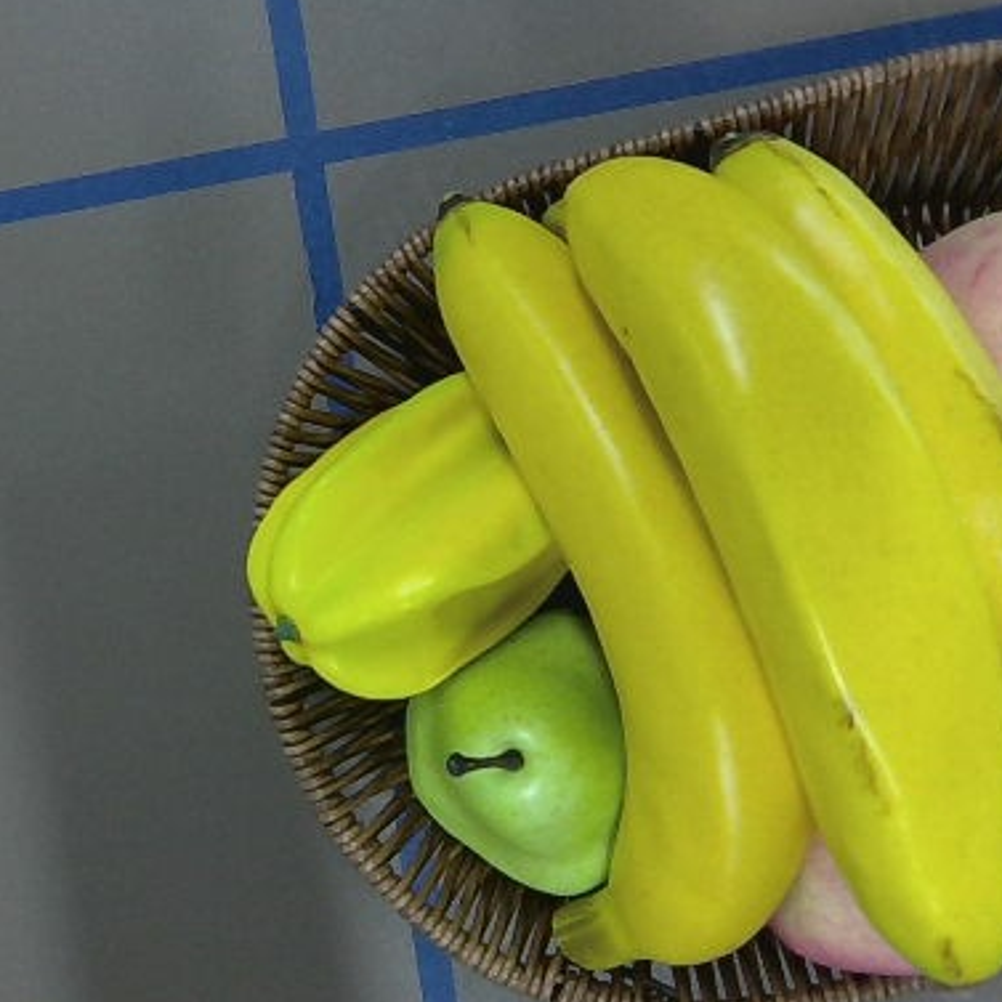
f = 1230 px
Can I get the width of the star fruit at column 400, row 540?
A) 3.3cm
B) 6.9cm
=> B
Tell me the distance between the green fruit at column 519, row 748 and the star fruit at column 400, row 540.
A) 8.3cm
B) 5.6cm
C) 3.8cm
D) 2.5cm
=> B
